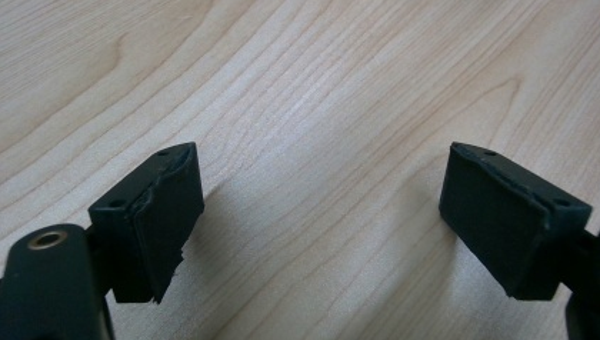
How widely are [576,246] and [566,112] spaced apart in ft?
0.273

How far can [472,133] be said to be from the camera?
0.113 m

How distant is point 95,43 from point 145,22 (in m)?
0.022

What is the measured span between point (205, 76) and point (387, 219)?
3.47 inches

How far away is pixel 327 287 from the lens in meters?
0.092

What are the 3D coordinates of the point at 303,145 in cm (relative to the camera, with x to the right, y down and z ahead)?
(0.1, -0.9, 11.1)

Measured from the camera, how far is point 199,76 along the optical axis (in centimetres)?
12.4

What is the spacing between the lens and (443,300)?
9.0cm

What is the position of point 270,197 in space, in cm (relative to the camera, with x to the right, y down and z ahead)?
(-1.0, 0.9, 10.3)

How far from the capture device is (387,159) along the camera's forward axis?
0.109 m

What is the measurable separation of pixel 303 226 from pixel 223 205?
0.089 ft

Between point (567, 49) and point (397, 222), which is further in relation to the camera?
point (567, 49)

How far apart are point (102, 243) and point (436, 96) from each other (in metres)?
0.118

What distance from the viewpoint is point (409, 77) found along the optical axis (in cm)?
12.4

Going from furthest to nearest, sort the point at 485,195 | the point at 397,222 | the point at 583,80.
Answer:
1. the point at 583,80
2. the point at 397,222
3. the point at 485,195

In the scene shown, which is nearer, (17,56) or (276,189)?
(276,189)

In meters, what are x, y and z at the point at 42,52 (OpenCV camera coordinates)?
(-0.107, -0.049, 0.128)

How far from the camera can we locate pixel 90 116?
11.6cm

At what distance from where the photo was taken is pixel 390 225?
100 millimetres

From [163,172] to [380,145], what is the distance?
0.238ft

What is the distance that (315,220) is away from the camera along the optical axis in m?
0.100

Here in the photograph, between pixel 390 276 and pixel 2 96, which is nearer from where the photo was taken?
pixel 390 276

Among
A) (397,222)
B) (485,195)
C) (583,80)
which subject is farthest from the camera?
(583,80)
